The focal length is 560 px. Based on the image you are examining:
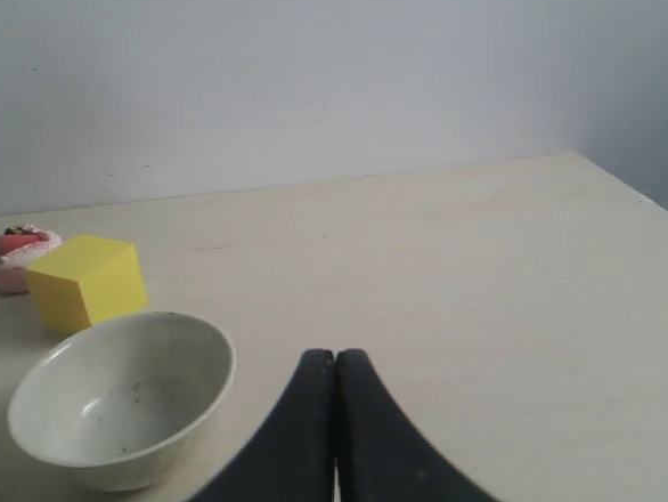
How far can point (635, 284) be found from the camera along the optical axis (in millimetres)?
482

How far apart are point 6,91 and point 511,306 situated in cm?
55.2

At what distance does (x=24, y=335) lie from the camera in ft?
1.515

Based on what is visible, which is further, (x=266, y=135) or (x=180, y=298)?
(x=266, y=135)

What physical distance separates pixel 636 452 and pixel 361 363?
30.3 cm

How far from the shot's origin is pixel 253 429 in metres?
0.364

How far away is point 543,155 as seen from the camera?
0.733 m

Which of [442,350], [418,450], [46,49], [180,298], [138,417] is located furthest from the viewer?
[46,49]

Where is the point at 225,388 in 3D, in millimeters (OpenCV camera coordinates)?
(-62, 78, 322)

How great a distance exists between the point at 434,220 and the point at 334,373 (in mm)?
508

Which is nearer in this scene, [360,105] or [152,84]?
[152,84]

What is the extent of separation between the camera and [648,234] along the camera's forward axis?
0.554 meters

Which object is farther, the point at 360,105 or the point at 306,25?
the point at 360,105

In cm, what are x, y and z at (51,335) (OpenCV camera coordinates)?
(-22.9, 6.9, 46.0)

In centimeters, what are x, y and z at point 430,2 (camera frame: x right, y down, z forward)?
(10.4, -26.9, 60.7)

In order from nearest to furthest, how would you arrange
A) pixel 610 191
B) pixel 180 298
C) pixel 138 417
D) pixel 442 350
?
1. pixel 138 417
2. pixel 442 350
3. pixel 180 298
4. pixel 610 191

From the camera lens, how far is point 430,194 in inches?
25.66

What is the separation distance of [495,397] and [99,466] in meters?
0.243

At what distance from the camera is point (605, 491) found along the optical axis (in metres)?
0.317

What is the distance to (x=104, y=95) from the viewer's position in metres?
0.610

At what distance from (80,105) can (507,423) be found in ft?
1.750

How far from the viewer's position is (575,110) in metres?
0.701

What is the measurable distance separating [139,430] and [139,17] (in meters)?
0.420
